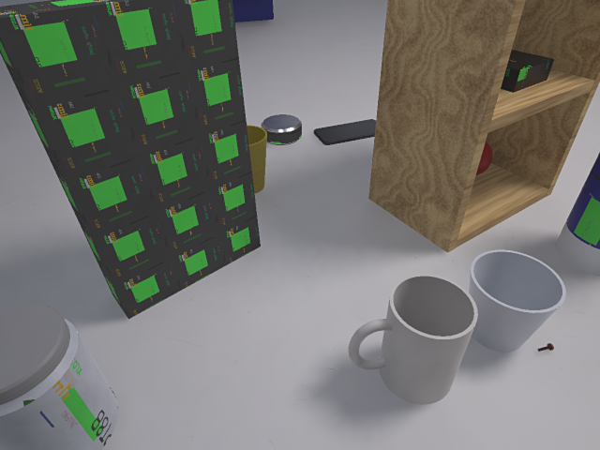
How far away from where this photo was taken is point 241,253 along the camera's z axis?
54.9cm

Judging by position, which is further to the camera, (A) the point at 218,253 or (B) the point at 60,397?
(A) the point at 218,253

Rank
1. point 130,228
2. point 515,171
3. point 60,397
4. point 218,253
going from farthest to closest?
point 515,171 > point 218,253 > point 130,228 > point 60,397

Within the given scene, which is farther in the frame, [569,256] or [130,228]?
[569,256]

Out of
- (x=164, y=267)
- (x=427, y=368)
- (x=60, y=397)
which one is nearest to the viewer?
(x=60, y=397)

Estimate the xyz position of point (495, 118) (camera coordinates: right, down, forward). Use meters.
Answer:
(0.219, -0.119, 0.444)

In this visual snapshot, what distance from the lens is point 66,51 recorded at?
309 millimetres

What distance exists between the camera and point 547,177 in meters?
0.636

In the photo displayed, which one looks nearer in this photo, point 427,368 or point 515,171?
point 427,368

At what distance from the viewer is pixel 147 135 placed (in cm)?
38.3

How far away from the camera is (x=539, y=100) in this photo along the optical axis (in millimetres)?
481

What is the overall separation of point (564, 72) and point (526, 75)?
111mm

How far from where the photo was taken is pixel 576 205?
508 mm

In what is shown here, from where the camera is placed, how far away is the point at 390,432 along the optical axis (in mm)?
361

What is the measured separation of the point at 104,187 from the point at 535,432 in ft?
1.504

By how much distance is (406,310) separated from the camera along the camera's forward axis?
403 mm

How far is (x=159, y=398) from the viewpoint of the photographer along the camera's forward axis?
392mm

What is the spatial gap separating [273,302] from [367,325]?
165mm

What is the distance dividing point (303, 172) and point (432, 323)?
403 millimetres

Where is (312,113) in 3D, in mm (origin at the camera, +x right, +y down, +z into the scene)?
(30, -266, 948)

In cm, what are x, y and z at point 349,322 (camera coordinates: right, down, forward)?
(5.7, 11.4, 45.9)

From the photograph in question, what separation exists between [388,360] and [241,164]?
27.3 cm

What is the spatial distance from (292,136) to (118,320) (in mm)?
493
